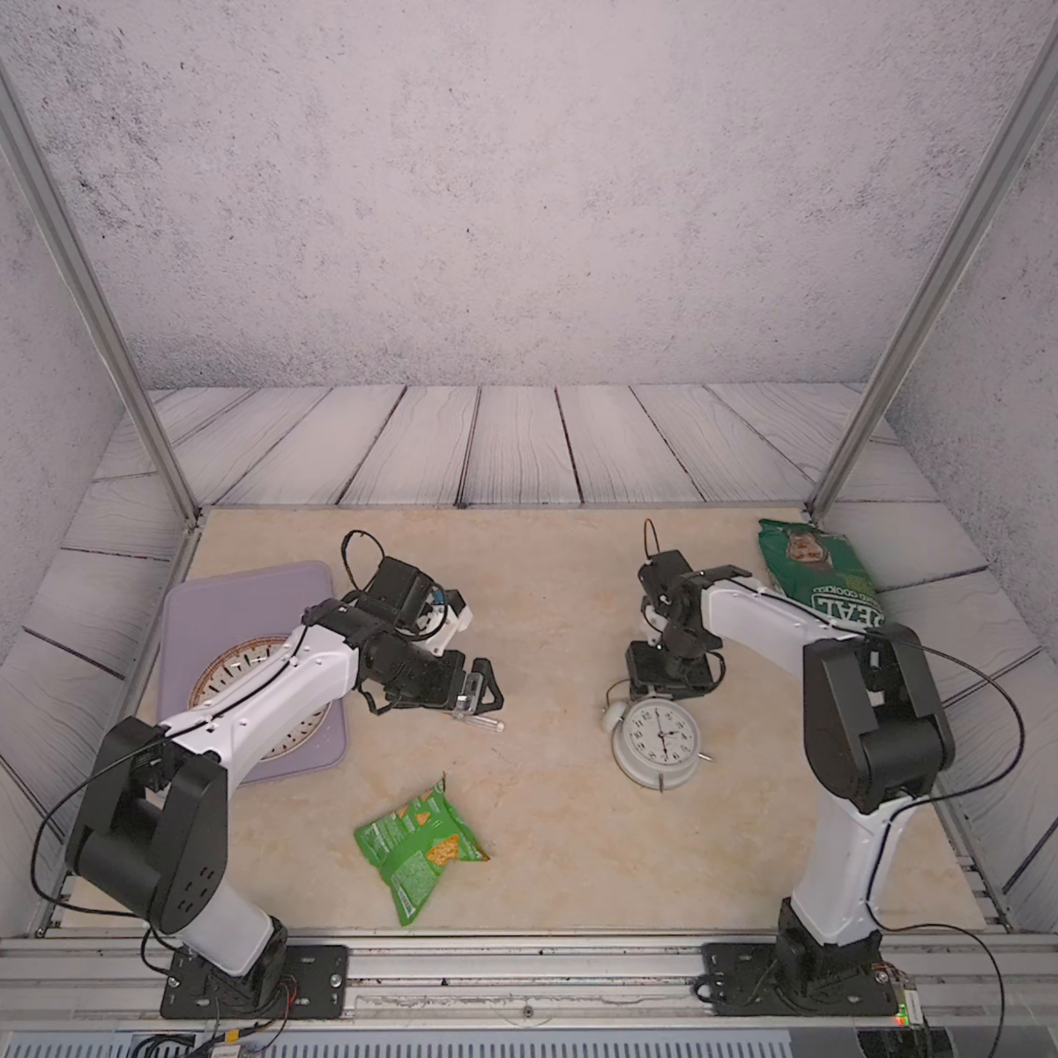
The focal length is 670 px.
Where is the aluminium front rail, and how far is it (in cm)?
(946, 982), 75.4 cm
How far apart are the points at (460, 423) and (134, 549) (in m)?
0.572
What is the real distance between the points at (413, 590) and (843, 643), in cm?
40.6
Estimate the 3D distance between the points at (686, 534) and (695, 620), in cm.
50.4
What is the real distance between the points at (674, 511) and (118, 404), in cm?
96.6
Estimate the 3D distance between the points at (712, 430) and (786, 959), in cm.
79.0
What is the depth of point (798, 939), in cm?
65.9
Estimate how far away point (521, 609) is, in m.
1.095
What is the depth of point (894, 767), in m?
0.520
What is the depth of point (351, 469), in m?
1.207
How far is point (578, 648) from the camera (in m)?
1.043
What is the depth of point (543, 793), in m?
0.894
